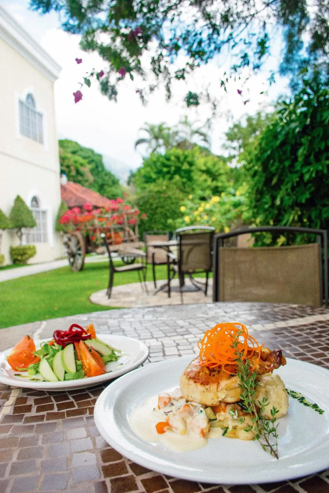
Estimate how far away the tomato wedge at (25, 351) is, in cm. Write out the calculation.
Edge pixels: (7, 361), (35, 346)
Real size ≈ 4.8 cm
Size in pixels = sqrt((35 - 7)^2 + (361 - 346)^2) = 32 px
Focal length ≈ 360 px
Depth = focal length * real size / size in pixels = 360 * 4.8 / 32 = 54.0 cm
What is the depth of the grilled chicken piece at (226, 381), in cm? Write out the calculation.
Edge pixels: (180, 378), (285, 363)
Real size ≈ 11.2 cm
Size in pixels = sqrt((285 - 180)^2 + (378 - 363)^2) = 106 px
Depth = focal length * real size / size in pixels = 360 * 11.2 / 106 = 38.0 cm
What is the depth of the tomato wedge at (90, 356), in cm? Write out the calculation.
Edge pixels: (81, 340), (91, 376)
Real size ≈ 5.3 cm
Size in pixels = sqrt((91 - 81)^2 + (376 - 340)^2) = 37 px
Depth = focal length * real size / size in pixels = 360 * 5.3 / 37 = 51.6 cm
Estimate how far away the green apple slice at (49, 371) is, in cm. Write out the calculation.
Edge pixels: (41, 359), (54, 381)
Real size ≈ 3.6 cm
Size in pixels = sqrt((54 - 41)^2 + (381 - 359)^2) = 26 px
Depth = focal length * real size / size in pixels = 360 * 3.6 / 26 = 49.8 cm
